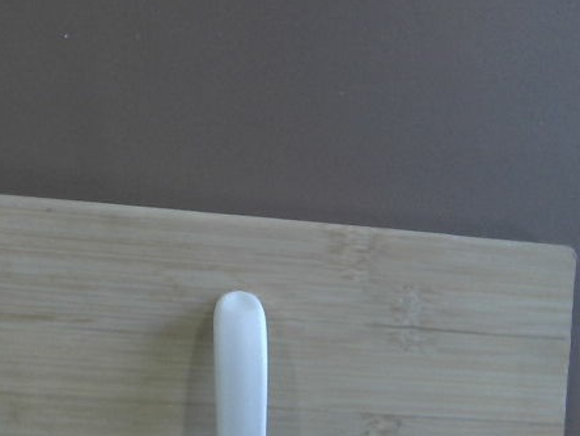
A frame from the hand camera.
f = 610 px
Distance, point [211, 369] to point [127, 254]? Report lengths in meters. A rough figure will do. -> 0.04 m
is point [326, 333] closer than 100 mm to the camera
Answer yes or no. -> No
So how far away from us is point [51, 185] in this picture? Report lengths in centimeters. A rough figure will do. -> 19 cm
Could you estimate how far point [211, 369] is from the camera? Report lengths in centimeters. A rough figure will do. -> 18 cm
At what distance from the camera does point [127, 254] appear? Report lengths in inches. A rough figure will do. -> 7 in
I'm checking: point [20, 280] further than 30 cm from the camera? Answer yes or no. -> No
